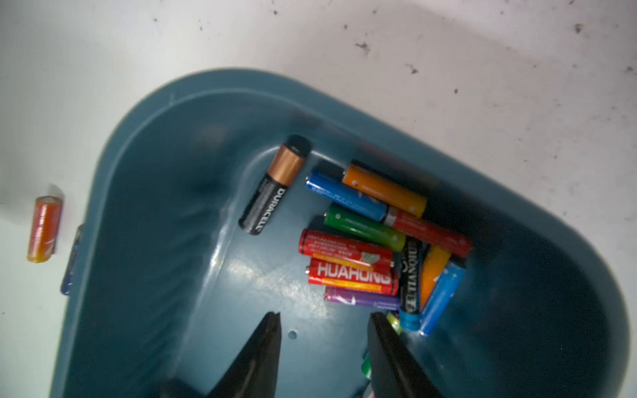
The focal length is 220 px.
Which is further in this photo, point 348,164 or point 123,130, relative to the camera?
point 348,164

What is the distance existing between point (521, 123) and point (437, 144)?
0.129 feet

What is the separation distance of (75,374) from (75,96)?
131 mm

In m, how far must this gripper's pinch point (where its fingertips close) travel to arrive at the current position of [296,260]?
0.04

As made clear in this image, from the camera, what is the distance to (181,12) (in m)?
0.11

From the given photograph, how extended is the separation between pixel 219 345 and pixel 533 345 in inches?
6.57

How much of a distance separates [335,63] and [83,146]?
0.15m

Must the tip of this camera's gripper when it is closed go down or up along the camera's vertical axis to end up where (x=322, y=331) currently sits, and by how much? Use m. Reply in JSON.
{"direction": "down", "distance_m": 0.028}

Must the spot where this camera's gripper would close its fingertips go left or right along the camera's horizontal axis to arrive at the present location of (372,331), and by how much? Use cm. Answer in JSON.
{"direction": "right", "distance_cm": 2.1}

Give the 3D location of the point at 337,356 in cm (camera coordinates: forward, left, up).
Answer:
(14.3, -1.2, -9.5)

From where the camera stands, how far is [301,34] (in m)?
0.11

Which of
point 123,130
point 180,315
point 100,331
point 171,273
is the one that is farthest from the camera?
point 180,315

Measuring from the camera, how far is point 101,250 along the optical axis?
74 millimetres

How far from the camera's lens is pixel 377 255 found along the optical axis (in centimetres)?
11.5

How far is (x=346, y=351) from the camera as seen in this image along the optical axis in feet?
0.47

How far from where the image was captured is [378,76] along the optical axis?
0.361ft

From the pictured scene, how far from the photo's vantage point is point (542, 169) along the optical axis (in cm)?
11.2

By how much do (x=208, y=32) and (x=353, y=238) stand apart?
0.408 ft

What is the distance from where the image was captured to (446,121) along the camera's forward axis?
111 millimetres

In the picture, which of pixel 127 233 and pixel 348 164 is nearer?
pixel 127 233

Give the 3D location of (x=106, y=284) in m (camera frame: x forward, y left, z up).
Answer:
(0.082, 0.078, -0.029)

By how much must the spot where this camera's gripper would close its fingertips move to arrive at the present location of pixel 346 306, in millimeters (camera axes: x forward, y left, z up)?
(40, -17, -11)

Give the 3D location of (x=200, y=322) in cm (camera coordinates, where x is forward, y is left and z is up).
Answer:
(14.9, 7.8, -7.7)

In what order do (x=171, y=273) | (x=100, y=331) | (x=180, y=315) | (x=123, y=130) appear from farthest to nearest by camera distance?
(x=180, y=315) > (x=171, y=273) > (x=100, y=331) > (x=123, y=130)

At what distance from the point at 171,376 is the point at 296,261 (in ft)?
0.41

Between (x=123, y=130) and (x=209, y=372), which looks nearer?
(x=123, y=130)

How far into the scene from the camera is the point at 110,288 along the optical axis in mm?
84
